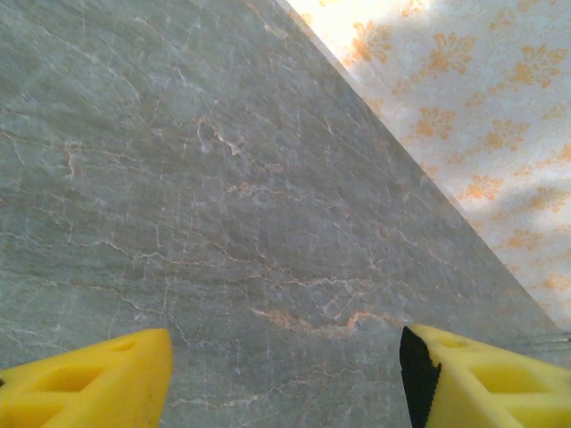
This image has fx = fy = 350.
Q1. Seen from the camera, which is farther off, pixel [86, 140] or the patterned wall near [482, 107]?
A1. patterned wall near [482, 107]

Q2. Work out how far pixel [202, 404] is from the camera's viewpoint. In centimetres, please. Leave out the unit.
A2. 18.1

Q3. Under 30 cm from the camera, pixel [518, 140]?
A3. No.

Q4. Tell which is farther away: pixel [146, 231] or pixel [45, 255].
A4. pixel [146, 231]

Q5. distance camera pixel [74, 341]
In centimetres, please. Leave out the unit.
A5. 15.3

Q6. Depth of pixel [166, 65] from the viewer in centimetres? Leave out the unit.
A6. 24.3

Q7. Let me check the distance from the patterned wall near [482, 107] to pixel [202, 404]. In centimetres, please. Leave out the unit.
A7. 46.5

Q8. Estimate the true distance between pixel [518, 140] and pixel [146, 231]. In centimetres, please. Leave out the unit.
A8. 49.1

